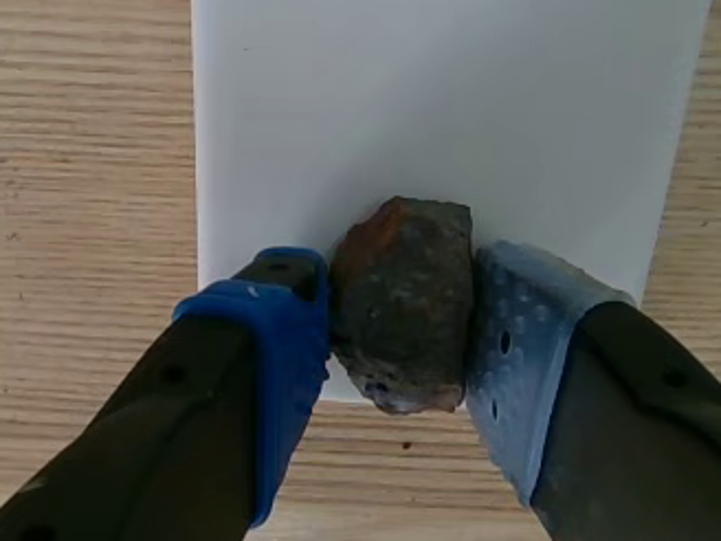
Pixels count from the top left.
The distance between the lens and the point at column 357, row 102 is 10.3 cm.
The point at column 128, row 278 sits 13.0 cm from the camera.
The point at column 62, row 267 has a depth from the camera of 12.9 cm.
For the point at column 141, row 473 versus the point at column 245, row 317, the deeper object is the point at column 245, row 317.
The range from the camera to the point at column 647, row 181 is 10.9 cm.
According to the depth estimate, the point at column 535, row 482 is 11.9 cm from the camera.
